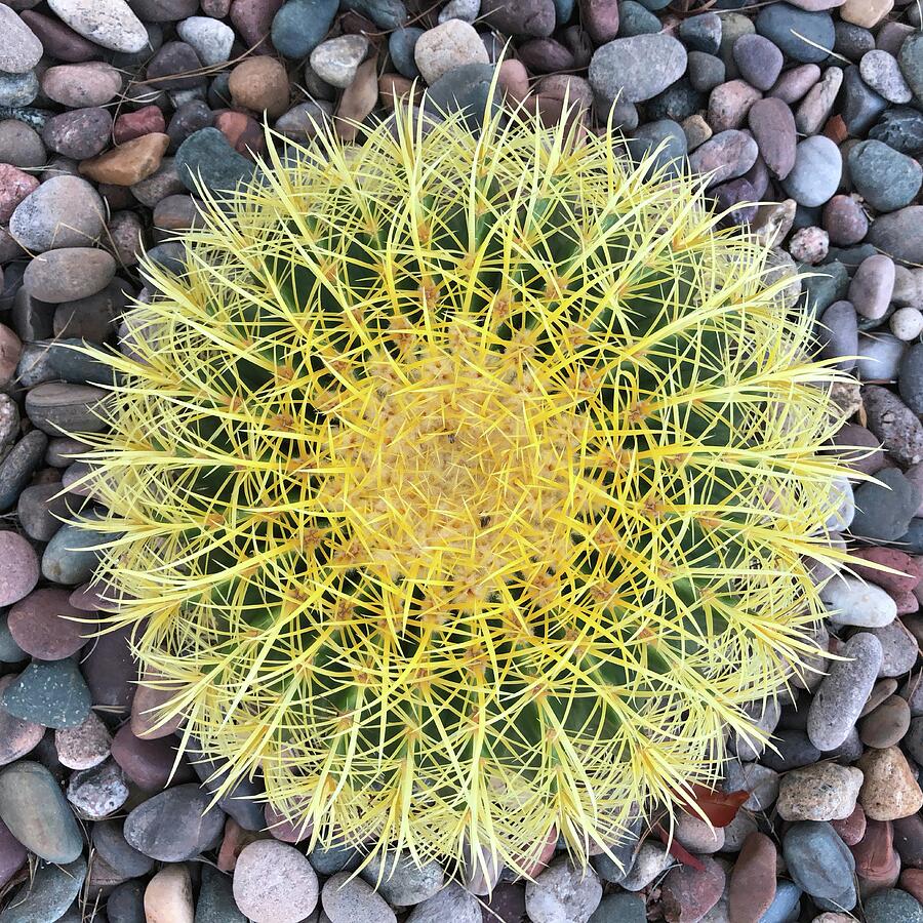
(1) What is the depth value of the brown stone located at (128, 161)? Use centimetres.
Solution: Approximately 73.8cm.
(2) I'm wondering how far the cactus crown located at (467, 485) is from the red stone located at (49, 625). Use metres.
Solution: Somewhere around 0.285m.
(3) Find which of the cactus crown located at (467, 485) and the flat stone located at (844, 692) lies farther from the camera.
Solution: The flat stone is more distant.
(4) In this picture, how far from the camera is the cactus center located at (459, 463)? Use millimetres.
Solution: 532mm or so.
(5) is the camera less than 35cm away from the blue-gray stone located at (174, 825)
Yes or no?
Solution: no
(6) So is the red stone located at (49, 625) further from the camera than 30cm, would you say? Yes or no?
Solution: yes
